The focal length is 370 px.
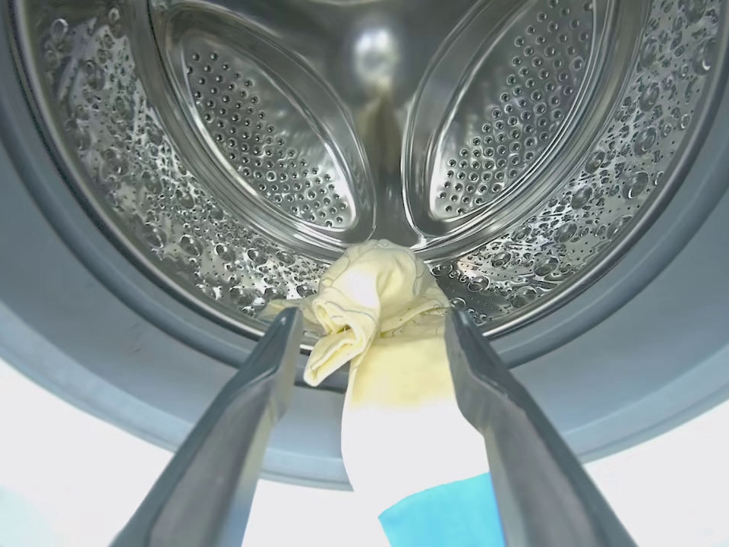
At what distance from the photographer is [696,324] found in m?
0.14

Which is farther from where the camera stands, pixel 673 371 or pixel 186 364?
pixel 186 364

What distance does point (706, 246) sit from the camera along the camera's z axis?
0.15 m

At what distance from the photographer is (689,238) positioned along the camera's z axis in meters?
0.15

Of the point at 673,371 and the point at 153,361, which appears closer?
the point at 673,371

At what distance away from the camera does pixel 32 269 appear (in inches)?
6.03

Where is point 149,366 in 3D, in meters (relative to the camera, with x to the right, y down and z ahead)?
(-0.107, 0.047, 0.188)

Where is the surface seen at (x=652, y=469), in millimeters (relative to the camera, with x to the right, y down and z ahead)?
(129, 88, 161)

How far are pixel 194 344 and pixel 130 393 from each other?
1.94 inches

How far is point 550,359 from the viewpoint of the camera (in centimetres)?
19.6

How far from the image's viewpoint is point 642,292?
0.17 metres

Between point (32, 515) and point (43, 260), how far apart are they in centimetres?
14.4

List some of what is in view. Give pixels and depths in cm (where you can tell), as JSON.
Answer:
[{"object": "drum", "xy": [250, 137]}, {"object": "grey port seal", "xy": [23, 289], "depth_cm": 14.8}]

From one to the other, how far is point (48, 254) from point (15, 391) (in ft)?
0.20

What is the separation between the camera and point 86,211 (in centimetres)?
18.9

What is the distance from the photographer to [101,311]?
18.0 cm

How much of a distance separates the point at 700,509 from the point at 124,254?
0.32 meters
